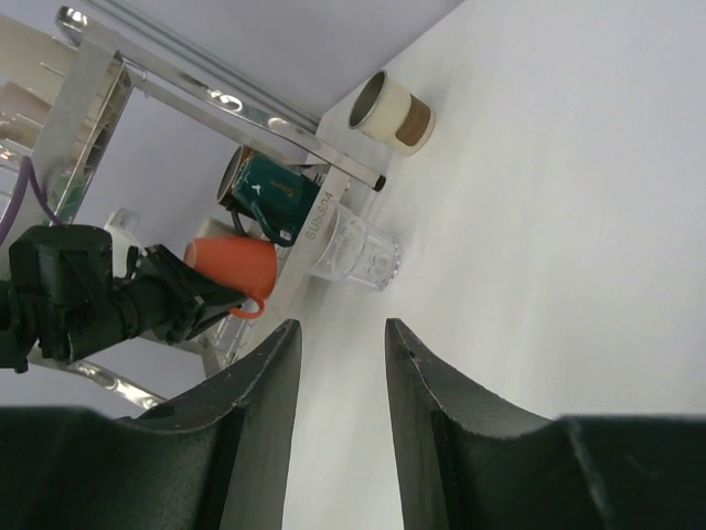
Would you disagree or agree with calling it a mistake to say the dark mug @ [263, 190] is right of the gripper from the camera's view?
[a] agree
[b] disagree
a
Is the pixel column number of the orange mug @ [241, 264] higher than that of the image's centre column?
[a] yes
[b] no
b
